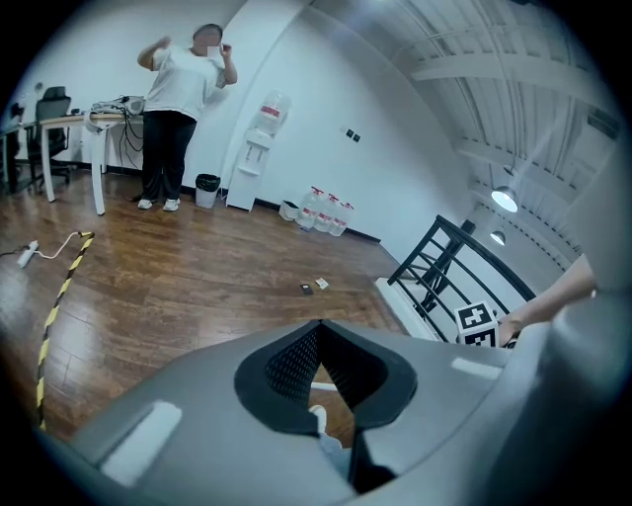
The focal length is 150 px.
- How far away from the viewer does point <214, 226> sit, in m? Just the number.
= 1.14
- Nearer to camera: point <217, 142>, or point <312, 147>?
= point <217, 142>
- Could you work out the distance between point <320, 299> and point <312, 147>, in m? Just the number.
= 1.78
